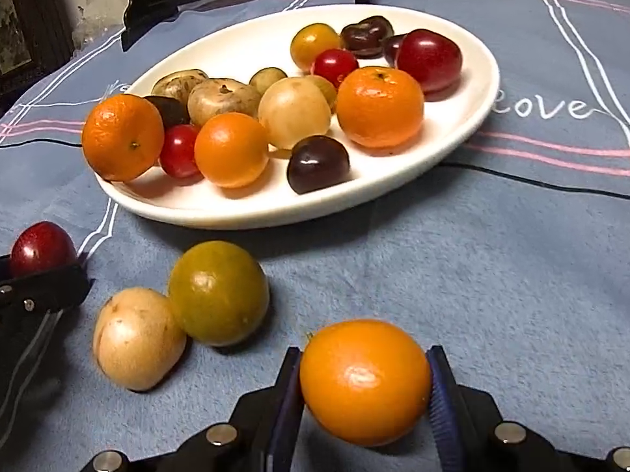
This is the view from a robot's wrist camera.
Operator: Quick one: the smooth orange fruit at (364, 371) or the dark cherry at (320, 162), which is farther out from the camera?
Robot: The dark cherry
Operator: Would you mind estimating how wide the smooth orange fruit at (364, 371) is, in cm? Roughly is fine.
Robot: 3 cm
